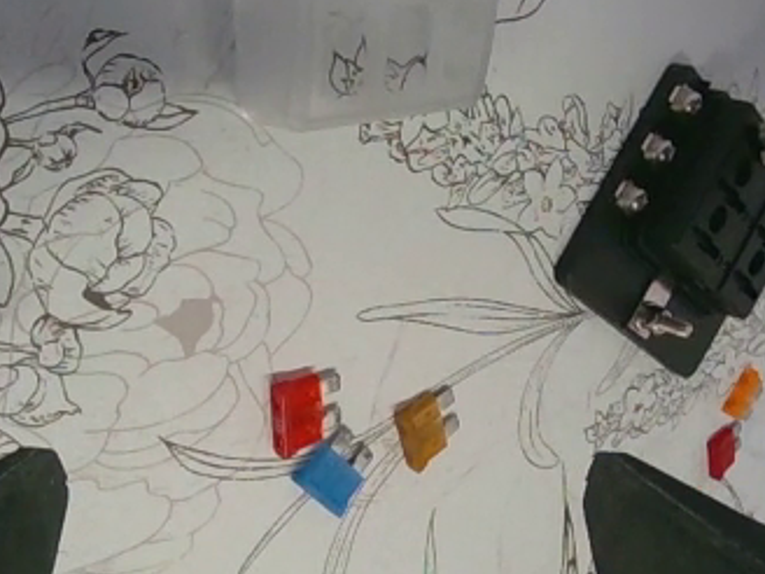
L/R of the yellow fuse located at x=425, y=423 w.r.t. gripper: right
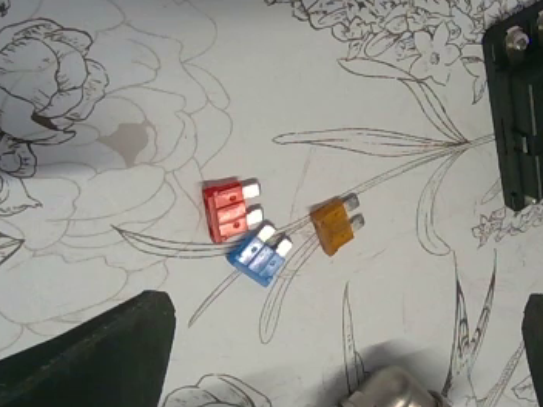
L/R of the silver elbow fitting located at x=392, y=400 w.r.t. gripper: right
